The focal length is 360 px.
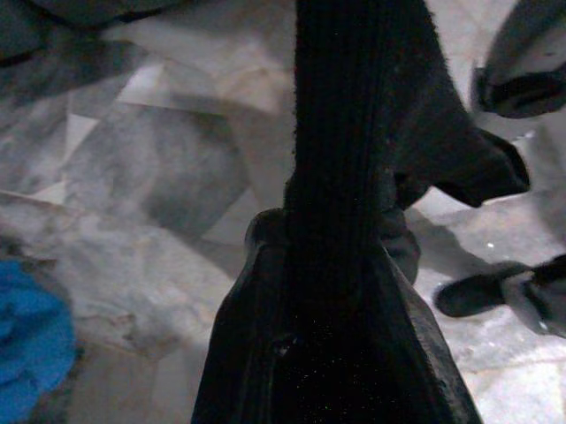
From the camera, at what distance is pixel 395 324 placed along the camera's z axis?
0.201ft

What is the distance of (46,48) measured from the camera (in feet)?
3.234

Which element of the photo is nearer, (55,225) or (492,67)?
(492,67)

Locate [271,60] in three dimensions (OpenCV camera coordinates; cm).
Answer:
(-3.6, -37.0, 86.7)

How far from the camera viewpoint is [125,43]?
37.41 inches

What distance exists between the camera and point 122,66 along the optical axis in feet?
3.087

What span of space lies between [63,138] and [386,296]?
109.2 cm

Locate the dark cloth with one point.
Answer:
[340, 177]

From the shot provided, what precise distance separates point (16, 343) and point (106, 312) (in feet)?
0.672

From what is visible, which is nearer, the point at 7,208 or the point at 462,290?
the point at 462,290

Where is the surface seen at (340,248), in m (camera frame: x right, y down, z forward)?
(0.010, 0.007, 0.064)

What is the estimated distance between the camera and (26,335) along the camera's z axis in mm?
678

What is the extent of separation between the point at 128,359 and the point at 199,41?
796mm

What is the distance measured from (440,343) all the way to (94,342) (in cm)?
96.6

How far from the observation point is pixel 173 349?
0.797m

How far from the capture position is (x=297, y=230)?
0.067m

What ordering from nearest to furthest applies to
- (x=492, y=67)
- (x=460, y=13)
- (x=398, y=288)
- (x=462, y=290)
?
(x=398, y=288), (x=492, y=67), (x=462, y=290), (x=460, y=13)

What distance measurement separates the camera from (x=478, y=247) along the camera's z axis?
0.680 meters
